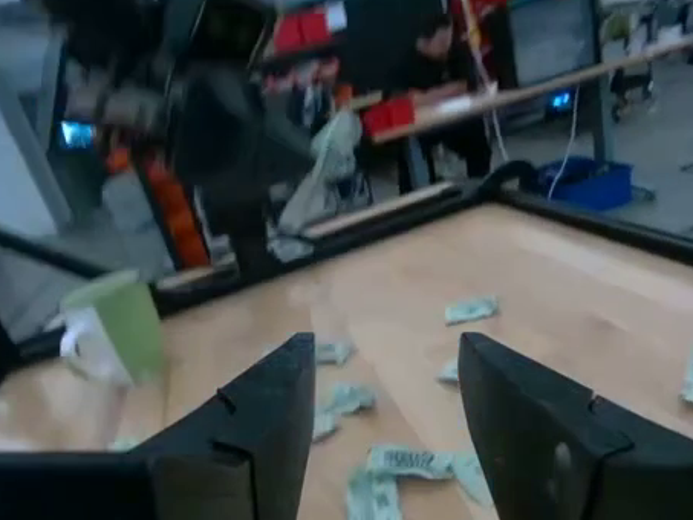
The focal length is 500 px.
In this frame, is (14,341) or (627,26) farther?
(627,26)

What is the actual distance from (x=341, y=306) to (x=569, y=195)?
2433 mm

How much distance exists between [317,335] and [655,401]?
30.2 centimetres

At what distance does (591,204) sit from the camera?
2697mm

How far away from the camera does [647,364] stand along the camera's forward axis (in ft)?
1.144

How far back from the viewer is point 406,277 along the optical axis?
0.591 meters

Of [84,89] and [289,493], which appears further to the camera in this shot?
[84,89]

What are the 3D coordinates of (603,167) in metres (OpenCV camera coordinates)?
(1.451, -0.523, 2.825)

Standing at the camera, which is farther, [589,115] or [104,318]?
[589,115]

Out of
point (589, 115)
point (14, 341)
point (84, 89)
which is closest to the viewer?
point (84, 89)

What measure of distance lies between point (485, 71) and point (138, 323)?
2.444 meters

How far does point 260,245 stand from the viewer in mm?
696

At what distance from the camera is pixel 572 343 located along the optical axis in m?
0.395

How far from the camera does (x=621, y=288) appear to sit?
449mm

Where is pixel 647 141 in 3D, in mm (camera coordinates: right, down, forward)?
(2195, -864, 3644)

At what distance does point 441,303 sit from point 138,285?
12.35 inches

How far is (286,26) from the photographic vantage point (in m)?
2.203

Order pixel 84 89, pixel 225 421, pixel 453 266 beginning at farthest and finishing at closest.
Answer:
pixel 453 266
pixel 84 89
pixel 225 421

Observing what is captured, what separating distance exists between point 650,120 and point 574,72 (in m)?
2.174

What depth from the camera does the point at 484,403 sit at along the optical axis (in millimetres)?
91

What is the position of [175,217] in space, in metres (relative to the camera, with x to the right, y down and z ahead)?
(-0.857, -0.209, 2.459)

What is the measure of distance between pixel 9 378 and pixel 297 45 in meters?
1.961

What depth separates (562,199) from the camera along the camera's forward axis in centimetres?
264.8
